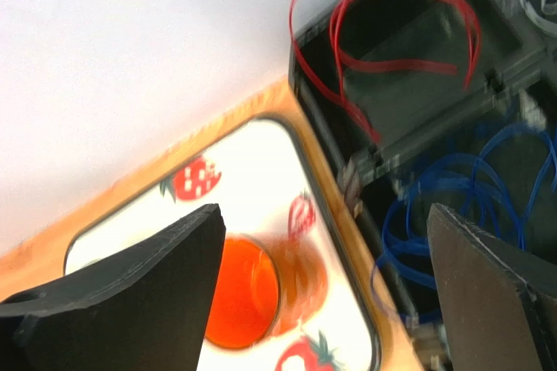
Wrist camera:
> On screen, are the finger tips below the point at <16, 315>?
No.
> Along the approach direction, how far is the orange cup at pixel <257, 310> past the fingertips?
The orange cup at pixel <257, 310>: 6.0cm.
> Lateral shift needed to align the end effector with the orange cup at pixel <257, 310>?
Looks like 5.8cm left.
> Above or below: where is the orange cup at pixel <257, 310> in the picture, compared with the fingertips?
The orange cup at pixel <257, 310> appears below the fingertips in the picture.
